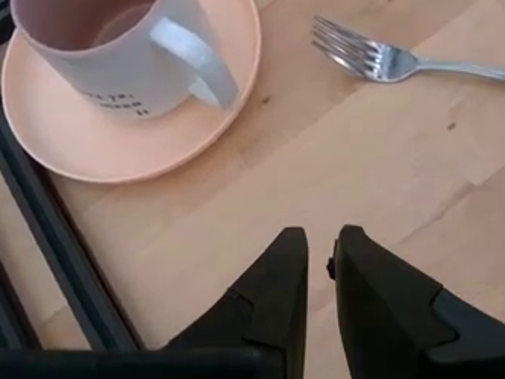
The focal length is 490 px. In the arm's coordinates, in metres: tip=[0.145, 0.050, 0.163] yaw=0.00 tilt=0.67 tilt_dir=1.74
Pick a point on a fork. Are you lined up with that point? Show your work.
Fork: pixel (463, 70)
Where the gripper would land if lowered straight down: (330, 297)
Error right in the image ≈ 0.088 m
Error up in the image ≈ 0.137 m
Image right, in the arm's axes = (cos(yaw), sin(yaw)) = (cos(0.00), sin(0.00)) = (1.000, 0.000)
Image up, in the arm's axes = (-sin(yaw), cos(yaw)) = (0.000, 1.000)
Move = error right × image right + error up × image up = 0.088 × (1.000, 0.000) + 0.137 × (0.000, 1.000) = (0.088, 0.137) m
New position = tip + move = (0.145, 0.050) + (0.088, 0.137) = (0.233, 0.187) m
Length of the move = √(0.088² + 0.137²) = 0.163 m
Lined up (within 0.02 m)? 0.163 ≥ 0.02, so no
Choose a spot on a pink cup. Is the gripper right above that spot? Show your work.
Pink cup: pixel (106, 28)
Where the gripper would land if lowered straight down: (330, 297)
Error right in the image ≈ -0.149 m
Error up in the image ≈ 0.183 m
Image right, in the arm's axes = (cos(yaw), sin(yaw)) = (cos(0.00), sin(0.00)) = (1.000, 0.000)
Image up, in the arm's axes = (-sin(yaw), cos(yaw)) = (0.000, 1.000)
Move = error right × image right + error up × image up = -0.149 × (1.000, 0.000) + 0.183 × (0.000, 1.000) = (-0.149, 0.183) m
New position = tip + move = (0.145, 0.050) + (-0.149, 0.183) = (-0.004, 0.233) m
Length of the move = √((-0.149)² + 0.183²) = 0.236 m
Lined up (within 0.02 m)? 0.236 ≥ 0.02, so no
